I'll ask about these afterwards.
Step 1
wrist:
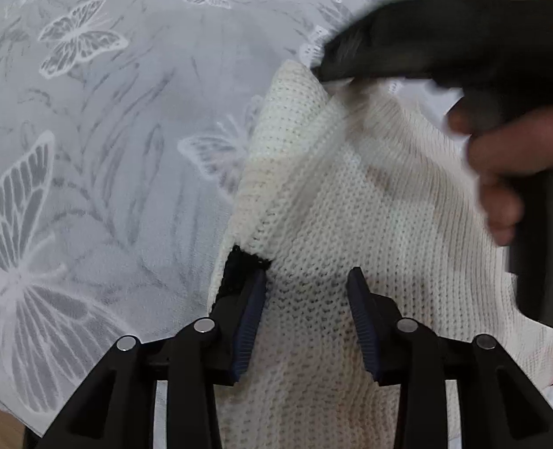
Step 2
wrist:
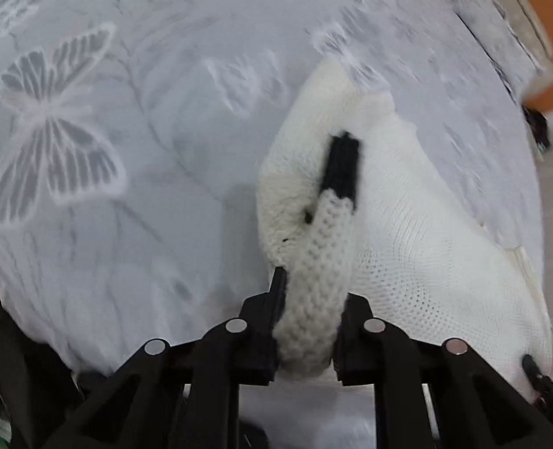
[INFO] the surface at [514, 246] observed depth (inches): 18
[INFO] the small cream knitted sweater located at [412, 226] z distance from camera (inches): 8
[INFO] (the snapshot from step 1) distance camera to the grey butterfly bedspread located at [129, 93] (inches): 6
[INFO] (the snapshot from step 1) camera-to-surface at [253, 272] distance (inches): 4
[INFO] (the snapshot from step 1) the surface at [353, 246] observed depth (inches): 5
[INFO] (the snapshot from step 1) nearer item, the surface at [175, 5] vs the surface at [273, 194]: surface at [273, 194]
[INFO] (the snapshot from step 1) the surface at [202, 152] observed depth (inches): 6
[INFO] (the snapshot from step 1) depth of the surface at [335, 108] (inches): 6
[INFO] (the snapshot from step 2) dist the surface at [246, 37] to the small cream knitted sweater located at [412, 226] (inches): 9
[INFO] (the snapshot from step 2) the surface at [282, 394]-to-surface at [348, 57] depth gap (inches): 4
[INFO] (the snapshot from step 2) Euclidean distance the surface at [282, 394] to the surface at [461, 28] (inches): 53
